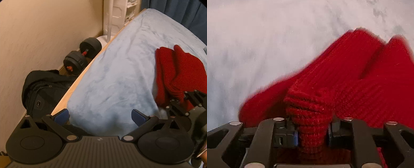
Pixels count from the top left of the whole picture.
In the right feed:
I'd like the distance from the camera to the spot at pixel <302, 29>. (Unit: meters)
around 0.297 m
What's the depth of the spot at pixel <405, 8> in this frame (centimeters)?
around 65.6 cm
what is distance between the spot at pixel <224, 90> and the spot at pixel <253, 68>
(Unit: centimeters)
around 4.6 cm
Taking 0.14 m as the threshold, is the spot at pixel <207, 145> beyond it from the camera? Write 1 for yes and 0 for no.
0
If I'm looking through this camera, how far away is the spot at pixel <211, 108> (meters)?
around 0.168 m
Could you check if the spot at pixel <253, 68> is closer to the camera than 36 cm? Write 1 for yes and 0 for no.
1
